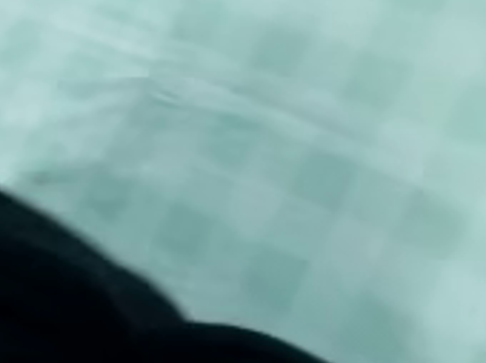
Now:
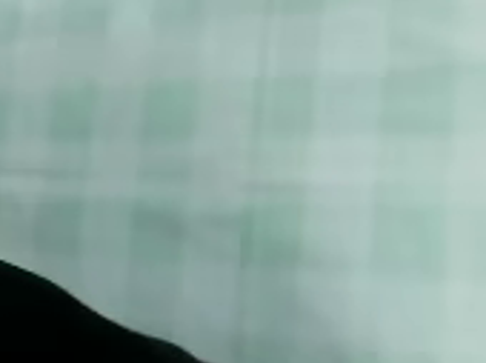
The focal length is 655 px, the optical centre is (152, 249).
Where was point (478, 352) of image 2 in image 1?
out of view
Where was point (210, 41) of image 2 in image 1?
out of view
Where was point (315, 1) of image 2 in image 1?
out of view
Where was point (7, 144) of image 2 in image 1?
[284, 72]
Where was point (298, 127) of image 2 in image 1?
out of view
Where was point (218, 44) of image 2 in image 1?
out of view
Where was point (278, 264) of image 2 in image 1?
out of view
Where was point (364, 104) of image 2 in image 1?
out of view
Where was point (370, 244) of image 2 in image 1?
out of view
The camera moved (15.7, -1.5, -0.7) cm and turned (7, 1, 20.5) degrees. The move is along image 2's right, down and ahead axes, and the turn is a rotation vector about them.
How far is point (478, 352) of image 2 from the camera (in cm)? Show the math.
Match in image 1: out of view, so can't triangulate
Depth by eye ≈ 34.5 cm
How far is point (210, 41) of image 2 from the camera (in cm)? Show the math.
Match in image 1: out of view, so can't triangulate
Depth by eye ≈ 43.8 cm
